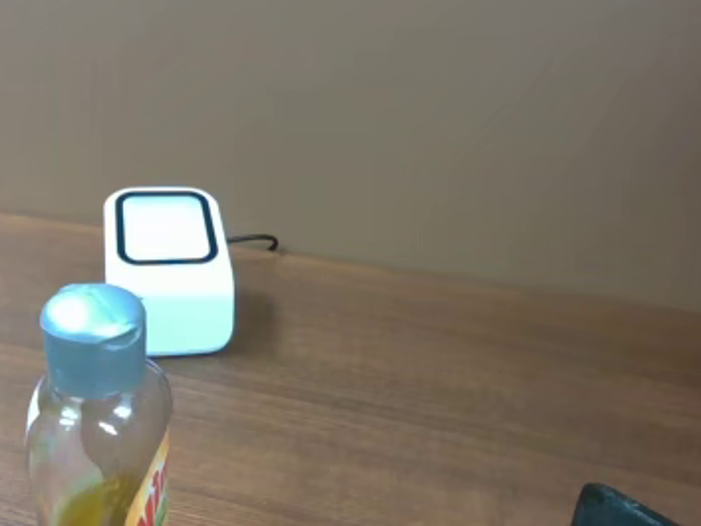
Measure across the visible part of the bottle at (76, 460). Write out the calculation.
Real span ~ 4.3 cm
Edge pixels: (28, 462), (165, 459)
Span in the image = sqrt((165 - 28)**2 + (462 - 459)**2) = 137 px
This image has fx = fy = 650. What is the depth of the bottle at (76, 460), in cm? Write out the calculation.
Depth = focal length * real span / span in the image = 650 * 4.3 / 137 = 20.4 cm
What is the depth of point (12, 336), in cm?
47.5
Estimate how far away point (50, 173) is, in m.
0.670
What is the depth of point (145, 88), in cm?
60.9
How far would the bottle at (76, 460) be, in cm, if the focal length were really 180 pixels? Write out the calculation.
Depth = focal length * real span / span in the image = 180 * 4.3 / 137 = 5.6 cm
